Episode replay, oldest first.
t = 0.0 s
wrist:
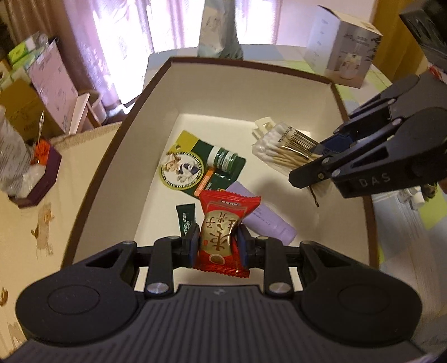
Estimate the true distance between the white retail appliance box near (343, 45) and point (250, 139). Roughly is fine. ~34cm.
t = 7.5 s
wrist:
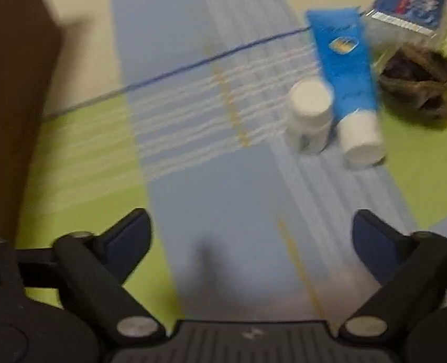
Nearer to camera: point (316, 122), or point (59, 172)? Point (316, 122).
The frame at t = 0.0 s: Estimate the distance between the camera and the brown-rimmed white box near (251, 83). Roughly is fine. ~29cm.
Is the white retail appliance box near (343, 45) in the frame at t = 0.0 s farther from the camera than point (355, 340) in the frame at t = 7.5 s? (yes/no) Yes.
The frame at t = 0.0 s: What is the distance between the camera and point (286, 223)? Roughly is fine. ~24cm.
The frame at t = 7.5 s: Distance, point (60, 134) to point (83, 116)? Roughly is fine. ~2cm.
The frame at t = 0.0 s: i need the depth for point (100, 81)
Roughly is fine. ~127cm.
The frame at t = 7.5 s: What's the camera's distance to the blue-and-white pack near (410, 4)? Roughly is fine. ~23cm.
